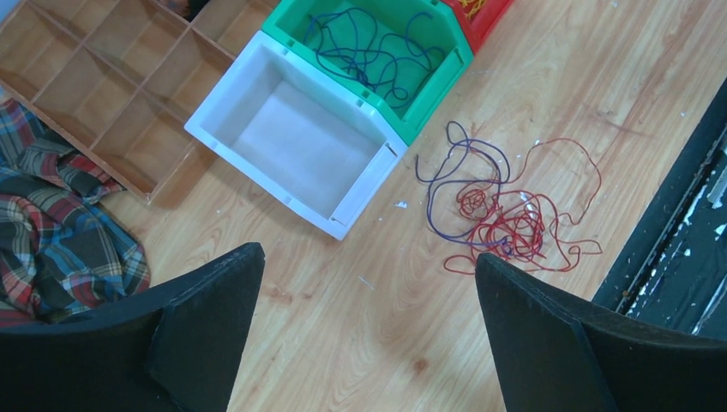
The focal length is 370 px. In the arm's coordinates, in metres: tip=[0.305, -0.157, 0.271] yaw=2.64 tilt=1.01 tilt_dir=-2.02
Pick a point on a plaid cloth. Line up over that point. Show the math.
Plaid cloth: at (71, 257)
Spot straight below the gripper: (387, 260)
Gap right in the picture ≈ -0.333 m
Gap up in the picture ≈ -0.006 m
Picture right, in the arm's axes = (cos(yaw), sin(yaw)) = (cos(2.64), sin(2.64)) = (-0.877, 0.481)
Picture up, in the arm's axes = (-sin(yaw), cos(yaw)) = (-0.481, -0.877)
Move = gap right × picture right + gap up × picture up = -0.333 × (-0.877, 0.481) + (-0.006) × (-0.481, -0.877) = (0.295, -0.155) m
New position = tip + move = (0.305, -0.157) + (0.295, -0.155) = (0.600, -0.312) m
Distance to move = √(0.295² + (-0.155)²) = 0.333 m
Already lined up (within 0.02 m)? 0.333 ≥ 0.02, so no
